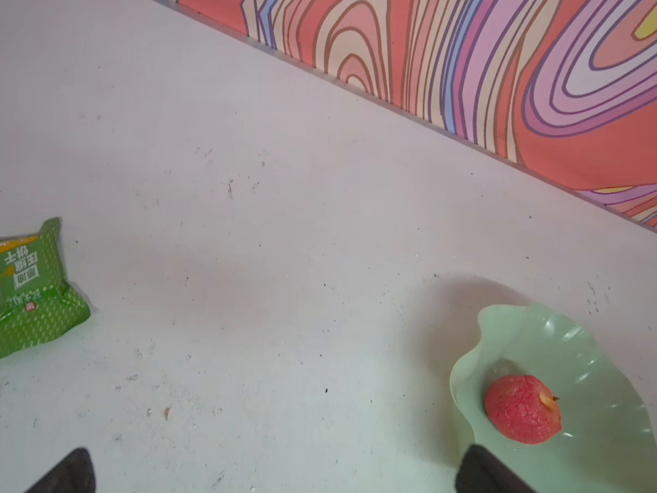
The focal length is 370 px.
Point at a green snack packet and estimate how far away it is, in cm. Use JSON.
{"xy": [34, 306], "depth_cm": 26.0}
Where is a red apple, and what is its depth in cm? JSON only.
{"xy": [521, 407], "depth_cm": 32.1}
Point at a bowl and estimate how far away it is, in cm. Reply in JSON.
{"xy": [598, 474], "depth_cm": 34.5}
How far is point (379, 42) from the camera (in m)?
0.477
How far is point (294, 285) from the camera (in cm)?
35.0
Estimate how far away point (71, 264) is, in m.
0.292
